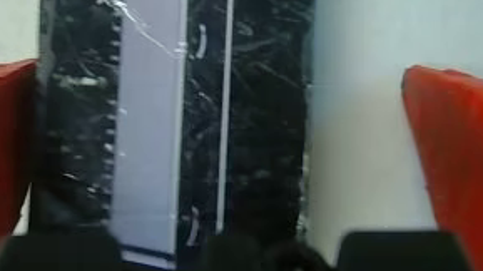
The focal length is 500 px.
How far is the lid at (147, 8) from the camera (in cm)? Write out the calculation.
Physical size ≈ 5.7 cm
Edge pixels: (43, 4), (311, 16)
Apparent size = √((311 − 43)² + (16 − 4)²) = 268 px
Distance from the camera = focal length × physical size ÷ apparent size = 500 × 5.7 ÷ 268 = 10.6 cm
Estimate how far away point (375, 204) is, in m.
0.136
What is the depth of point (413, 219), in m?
0.136
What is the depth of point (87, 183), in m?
0.106
